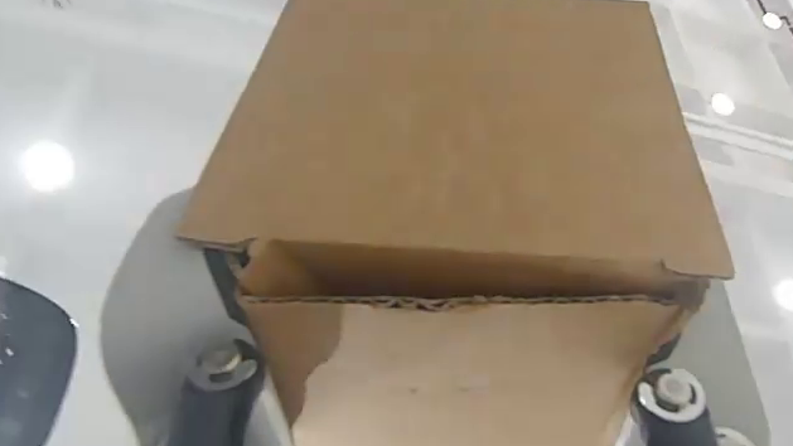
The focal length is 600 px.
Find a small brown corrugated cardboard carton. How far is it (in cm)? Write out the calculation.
Pixel: (460, 193)
Endpoints: (185, 213), (724, 239)
Size in pixels = √((724 − 185)² + (239 − 213)²) = 540 px
Physical size ≈ 8.1 cm
Distance from the camera = focal length × physical size ÷ size in pixels = 600 × 8.1 ÷ 540 = 9.0 cm
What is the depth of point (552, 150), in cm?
10.1
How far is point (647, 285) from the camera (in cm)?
8.9
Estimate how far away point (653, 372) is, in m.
0.09
